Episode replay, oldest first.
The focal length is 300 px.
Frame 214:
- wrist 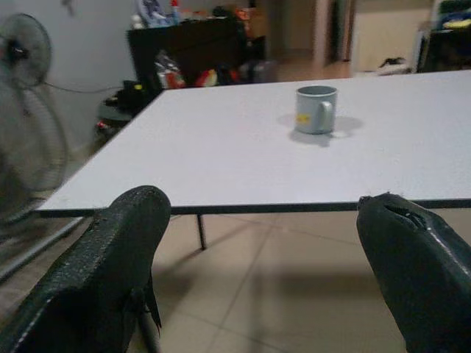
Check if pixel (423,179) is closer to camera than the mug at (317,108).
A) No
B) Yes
B) Yes
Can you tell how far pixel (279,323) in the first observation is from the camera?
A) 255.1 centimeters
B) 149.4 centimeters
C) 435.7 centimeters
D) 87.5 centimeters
D) 87.5 centimeters
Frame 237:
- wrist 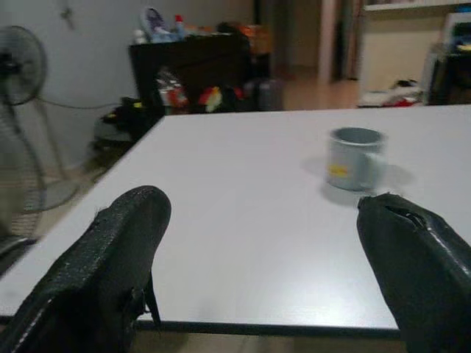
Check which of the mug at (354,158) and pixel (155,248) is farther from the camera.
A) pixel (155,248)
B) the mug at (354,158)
B) the mug at (354,158)
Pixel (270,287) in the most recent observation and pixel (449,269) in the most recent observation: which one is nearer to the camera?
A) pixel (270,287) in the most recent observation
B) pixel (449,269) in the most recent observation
B) pixel (449,269) in the most recent observation
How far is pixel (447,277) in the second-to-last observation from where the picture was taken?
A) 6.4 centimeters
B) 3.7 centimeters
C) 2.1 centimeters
A) 6.4 centimeters
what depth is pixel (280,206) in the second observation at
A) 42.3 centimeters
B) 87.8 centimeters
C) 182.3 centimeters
A) 42.3 centimeters
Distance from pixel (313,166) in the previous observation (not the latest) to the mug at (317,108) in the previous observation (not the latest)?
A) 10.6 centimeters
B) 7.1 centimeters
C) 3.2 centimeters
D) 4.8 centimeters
A) 10.6 centimeters
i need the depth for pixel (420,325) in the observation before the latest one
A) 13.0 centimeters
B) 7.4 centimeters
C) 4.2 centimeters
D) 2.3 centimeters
B) 7.4 centimeters
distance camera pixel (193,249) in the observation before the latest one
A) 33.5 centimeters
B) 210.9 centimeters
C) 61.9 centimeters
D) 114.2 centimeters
D) 114.2 centimeters
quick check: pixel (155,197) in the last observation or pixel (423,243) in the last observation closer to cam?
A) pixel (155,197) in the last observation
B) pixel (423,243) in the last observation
B) pixel (423,243) in the last observation
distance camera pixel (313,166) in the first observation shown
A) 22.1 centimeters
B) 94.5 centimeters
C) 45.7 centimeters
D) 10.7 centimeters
C) 45.7 centimeters
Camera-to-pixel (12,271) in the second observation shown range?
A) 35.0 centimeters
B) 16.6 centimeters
A) 35.0 centimeters
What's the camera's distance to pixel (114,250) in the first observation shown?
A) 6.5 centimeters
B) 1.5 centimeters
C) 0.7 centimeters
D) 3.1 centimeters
A) 6.5 centimeters
